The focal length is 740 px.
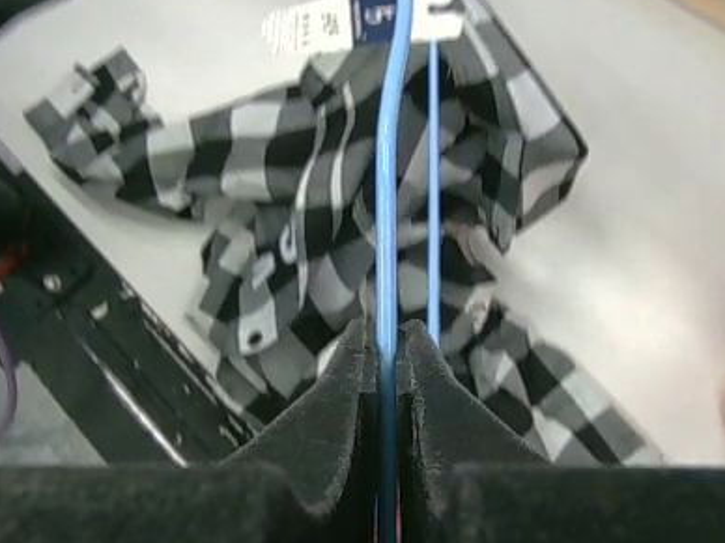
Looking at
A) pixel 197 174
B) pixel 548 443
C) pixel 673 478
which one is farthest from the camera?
pixel 197 174

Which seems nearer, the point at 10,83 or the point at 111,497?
the point at 111,497

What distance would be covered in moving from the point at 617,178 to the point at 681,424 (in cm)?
20.6

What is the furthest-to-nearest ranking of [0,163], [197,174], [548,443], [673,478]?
1. [0,163]
2. [197,174]
3. [548,443]
4. [673,478]

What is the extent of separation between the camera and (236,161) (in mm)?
598

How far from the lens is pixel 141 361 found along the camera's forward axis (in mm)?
636

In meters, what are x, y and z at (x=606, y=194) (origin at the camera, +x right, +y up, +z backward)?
(0.205, 0.064, -0.608)

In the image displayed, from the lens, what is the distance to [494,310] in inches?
22.50

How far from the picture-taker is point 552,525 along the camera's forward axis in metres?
0.032

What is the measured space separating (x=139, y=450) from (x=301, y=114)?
307 mm

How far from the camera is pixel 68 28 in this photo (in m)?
0.728

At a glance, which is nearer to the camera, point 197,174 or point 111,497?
point 111,497

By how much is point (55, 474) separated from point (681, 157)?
0.645 meters

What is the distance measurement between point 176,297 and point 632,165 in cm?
40.8

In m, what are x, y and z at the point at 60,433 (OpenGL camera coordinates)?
(-0.255, -0.137, -0.631)

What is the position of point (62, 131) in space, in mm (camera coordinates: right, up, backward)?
(-283, 133, -700)

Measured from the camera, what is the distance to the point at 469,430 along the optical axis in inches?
3.48

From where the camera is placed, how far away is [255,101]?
2.070 feet

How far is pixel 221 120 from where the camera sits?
62.7 centimetres

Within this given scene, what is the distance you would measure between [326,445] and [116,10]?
0.737 metres

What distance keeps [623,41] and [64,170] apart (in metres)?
0.513

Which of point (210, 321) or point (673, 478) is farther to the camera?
point (210, 321)

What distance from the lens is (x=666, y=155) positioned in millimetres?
607
